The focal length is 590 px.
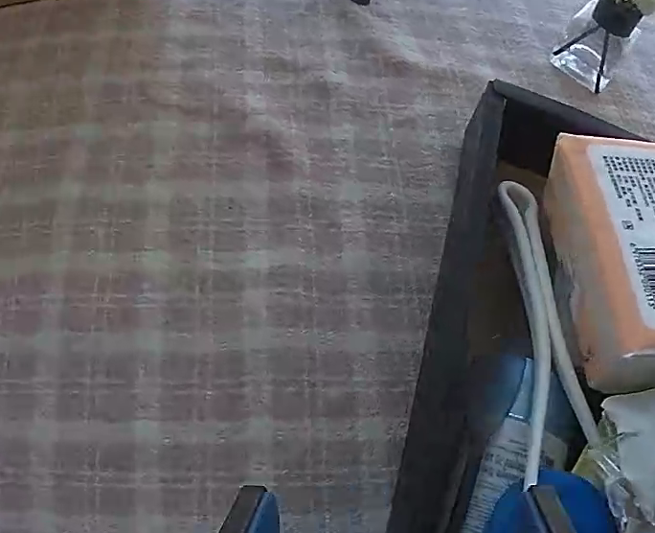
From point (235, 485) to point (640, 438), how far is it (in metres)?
0.16

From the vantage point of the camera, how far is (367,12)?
0.36 metres

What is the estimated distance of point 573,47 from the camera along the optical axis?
35.2 centimetres

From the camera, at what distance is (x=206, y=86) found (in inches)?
12.51

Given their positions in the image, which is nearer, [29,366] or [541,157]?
[29,366]

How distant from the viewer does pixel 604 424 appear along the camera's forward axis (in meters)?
0.20

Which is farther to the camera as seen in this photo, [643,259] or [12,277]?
[12,277]

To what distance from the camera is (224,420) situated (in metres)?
0.24

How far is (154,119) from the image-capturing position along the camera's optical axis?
0.998 ft

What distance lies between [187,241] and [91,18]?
185 millimetres

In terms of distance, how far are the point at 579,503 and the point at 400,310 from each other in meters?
0.12

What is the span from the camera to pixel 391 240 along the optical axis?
0.937ft

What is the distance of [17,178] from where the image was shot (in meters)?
0.28

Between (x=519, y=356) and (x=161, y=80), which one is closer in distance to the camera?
(x=519, y=356)

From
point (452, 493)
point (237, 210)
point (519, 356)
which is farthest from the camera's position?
point (237, 210)

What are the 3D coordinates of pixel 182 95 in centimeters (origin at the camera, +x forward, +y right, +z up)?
(31.3, -8.2, 9.6)

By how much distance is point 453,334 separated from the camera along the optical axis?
0.714 ft

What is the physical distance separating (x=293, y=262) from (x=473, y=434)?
0.372ft

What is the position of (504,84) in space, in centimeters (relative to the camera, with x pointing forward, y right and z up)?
(28.1, 8.7, 9.4)

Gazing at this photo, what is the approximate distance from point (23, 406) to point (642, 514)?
253mm

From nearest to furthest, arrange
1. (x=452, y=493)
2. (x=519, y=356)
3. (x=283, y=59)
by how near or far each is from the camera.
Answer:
(x=452, y=493), (x=519, y=356), (x=283, y=59)

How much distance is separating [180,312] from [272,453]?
7.4 cm

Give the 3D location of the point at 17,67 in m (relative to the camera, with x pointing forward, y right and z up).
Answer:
(0.315, -0.192, 0.127)
